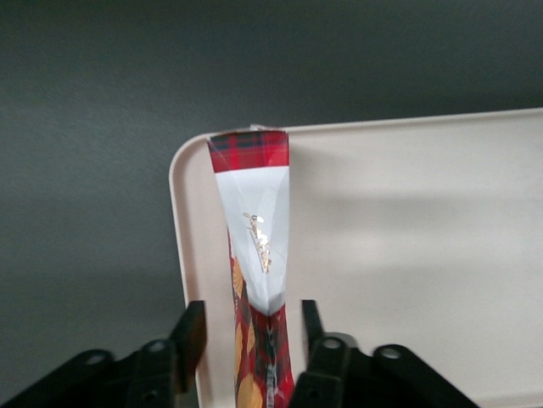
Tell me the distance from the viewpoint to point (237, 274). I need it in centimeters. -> 19 cm or so.
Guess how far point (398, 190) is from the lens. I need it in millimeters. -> 282 mm, roughly.
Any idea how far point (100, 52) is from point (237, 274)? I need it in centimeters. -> I'd say 21 cm.
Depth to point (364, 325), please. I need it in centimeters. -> About 29 cm.
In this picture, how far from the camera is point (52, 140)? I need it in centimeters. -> It's 26 cm away.
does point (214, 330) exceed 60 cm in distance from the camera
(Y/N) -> N
